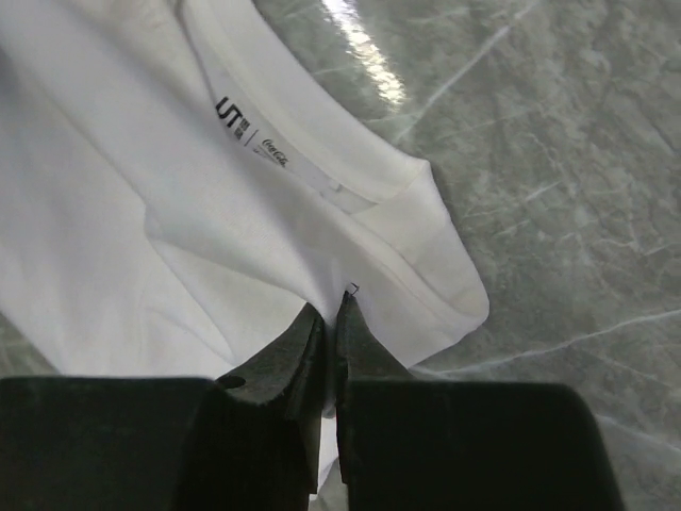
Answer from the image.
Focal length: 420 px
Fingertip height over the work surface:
2.6 inches.
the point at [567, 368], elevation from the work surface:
0.0 inches.
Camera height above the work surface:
8.1 inches.
